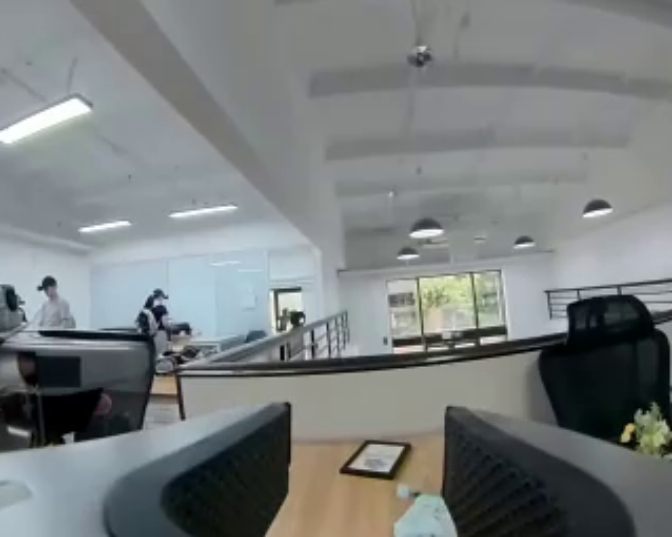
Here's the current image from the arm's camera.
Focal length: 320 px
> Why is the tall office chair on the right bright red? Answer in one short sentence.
The office chair on the right is actually black, not red.
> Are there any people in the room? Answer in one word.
Yes
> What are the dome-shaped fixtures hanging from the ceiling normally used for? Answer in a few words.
Lighting the room
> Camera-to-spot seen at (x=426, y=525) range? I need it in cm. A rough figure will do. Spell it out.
Fifty-three centimetres
